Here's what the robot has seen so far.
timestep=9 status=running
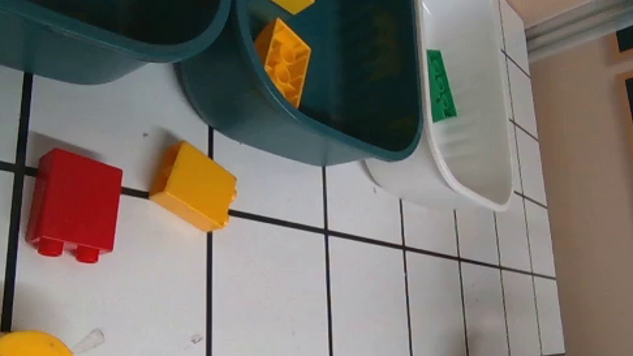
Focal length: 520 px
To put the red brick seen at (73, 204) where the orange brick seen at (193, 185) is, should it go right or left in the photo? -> Right
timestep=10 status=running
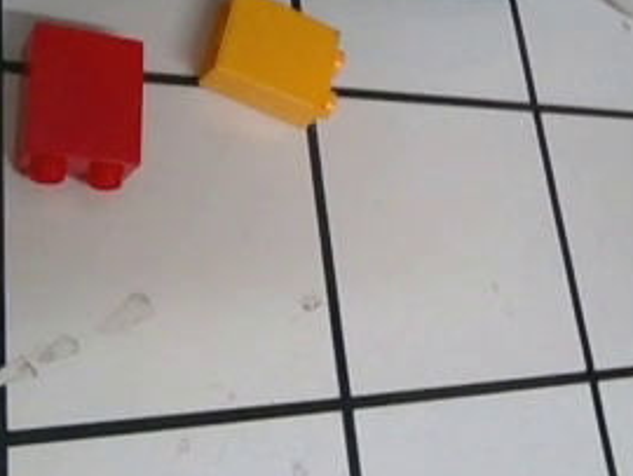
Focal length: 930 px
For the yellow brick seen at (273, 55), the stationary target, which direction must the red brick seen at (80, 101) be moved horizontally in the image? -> Right
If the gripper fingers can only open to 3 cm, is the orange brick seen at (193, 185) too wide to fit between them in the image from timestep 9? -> Yes
